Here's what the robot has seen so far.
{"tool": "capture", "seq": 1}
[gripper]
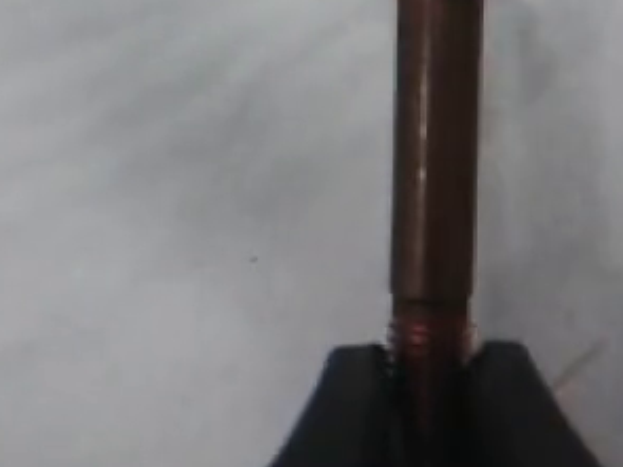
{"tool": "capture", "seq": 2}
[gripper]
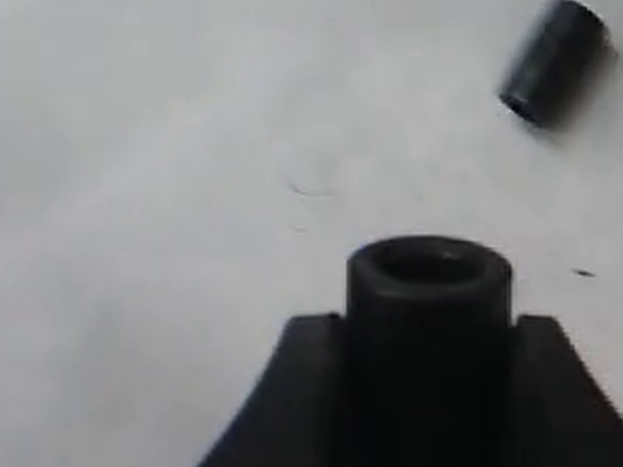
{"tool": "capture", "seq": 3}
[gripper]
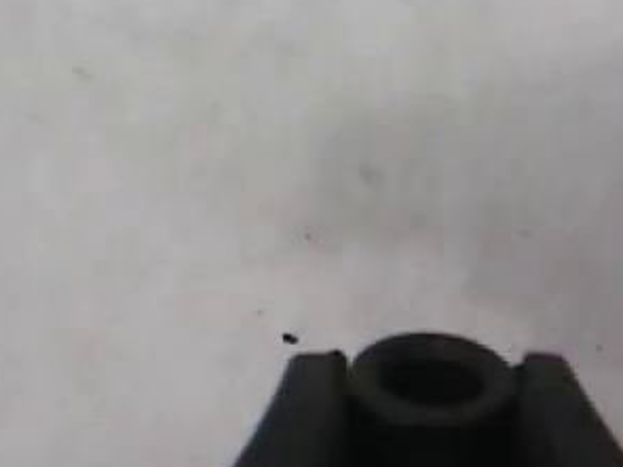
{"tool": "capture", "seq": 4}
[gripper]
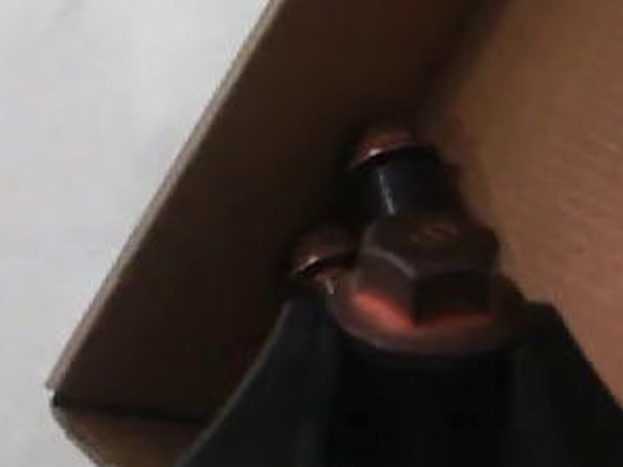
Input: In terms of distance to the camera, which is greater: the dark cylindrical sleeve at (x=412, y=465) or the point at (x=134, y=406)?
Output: the point at (x=134, y=406)
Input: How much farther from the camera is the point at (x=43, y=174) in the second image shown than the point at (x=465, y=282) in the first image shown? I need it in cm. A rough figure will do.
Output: 26 centimeters
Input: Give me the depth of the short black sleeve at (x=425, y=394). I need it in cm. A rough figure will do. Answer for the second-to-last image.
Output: about 11 centimeters
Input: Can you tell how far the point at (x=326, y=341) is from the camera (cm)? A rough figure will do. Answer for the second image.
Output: about 12 centimeters
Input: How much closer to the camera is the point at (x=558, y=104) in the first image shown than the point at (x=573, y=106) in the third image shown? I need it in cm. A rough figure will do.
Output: 3 centimeters
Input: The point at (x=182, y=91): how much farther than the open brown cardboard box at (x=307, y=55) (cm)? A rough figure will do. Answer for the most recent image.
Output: about 8 centimeters
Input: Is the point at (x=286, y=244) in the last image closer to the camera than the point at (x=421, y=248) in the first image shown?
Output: no
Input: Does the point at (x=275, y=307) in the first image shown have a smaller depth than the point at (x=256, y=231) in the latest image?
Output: yes
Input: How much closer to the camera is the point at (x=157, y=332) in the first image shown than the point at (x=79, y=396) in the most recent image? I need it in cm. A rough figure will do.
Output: 4 centimeters
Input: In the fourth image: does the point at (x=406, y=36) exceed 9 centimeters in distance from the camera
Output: yes
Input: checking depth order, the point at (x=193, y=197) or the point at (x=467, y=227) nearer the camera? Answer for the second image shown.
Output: the point at (x=467, y=227)
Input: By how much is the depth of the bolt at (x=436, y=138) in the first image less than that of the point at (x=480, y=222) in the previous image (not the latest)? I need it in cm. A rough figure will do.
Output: 6 centimeters
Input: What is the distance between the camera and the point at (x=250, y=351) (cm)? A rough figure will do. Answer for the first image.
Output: about 16 centimeters
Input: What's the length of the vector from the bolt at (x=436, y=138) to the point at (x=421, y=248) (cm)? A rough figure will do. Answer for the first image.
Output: about 1 centimeter
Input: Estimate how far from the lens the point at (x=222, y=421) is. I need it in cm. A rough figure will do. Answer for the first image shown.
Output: about 16 centimeters
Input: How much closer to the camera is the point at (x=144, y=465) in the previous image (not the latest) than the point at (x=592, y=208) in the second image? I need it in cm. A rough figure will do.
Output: 8 centimeters
